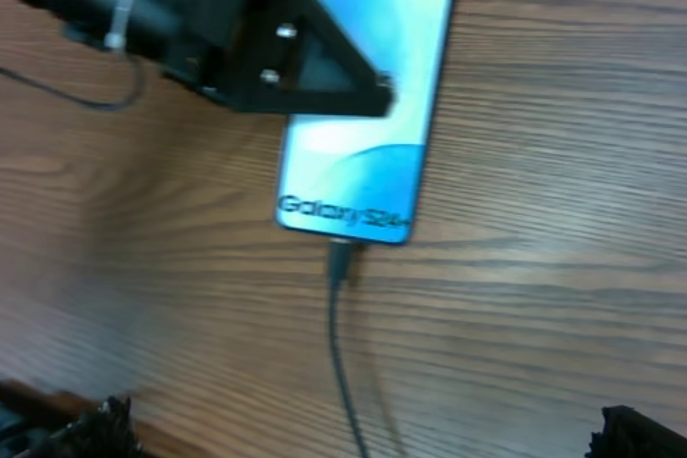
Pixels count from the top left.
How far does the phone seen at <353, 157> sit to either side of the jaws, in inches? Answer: Left 0.5 inches.
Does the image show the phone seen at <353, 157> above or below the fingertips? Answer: Above.
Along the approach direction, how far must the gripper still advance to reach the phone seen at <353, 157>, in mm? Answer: About 187 millimeters.
